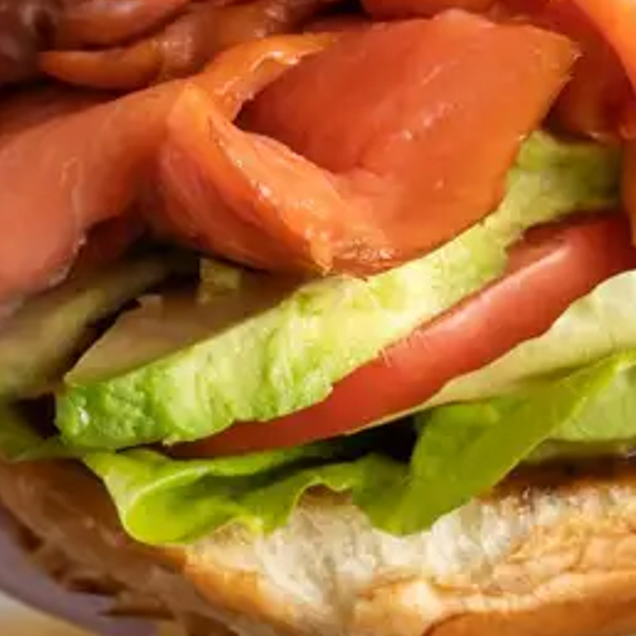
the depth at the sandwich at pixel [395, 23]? 28.7cm
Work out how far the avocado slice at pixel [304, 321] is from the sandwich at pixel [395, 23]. 2.9cm
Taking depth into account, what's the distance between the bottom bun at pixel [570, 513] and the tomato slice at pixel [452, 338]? 2.2cm
